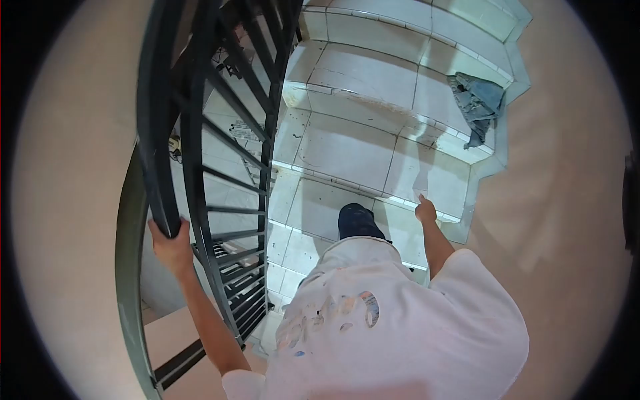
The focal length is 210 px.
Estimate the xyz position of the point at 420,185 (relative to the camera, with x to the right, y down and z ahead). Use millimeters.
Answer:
(408, -74, 813)

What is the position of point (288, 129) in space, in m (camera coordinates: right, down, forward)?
(-0.166, -0.331, 0.874)

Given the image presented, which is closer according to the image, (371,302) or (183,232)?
(371,302)

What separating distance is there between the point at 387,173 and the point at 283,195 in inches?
21.35

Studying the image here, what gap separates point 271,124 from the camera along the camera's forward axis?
67.9 cm

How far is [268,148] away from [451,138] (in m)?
0.704

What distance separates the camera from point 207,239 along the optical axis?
477 millimetres

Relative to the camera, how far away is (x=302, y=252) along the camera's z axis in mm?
1195

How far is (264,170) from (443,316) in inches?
28.85

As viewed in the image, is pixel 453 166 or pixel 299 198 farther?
pixel 299 198

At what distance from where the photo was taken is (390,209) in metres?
0.997

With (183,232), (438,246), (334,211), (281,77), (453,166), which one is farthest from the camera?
(334,211)

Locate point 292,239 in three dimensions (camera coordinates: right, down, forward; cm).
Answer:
(-19.7, 22.1, 121.4)

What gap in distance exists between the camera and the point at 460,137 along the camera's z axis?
63.4cm

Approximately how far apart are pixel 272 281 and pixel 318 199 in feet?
2.503

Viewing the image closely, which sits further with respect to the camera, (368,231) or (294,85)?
(294,85)

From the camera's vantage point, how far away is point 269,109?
633 mm

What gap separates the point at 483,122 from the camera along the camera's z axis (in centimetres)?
58.5

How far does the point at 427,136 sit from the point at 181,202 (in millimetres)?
866

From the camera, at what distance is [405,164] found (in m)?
0.810

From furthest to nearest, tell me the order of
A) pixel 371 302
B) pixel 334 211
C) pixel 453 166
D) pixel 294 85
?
pixel 334 211 → pixel 453 166 → pixel 294 85 → pixel 371 302

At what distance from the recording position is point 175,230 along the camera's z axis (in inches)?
13.02

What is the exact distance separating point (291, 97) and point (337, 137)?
0.874 feet
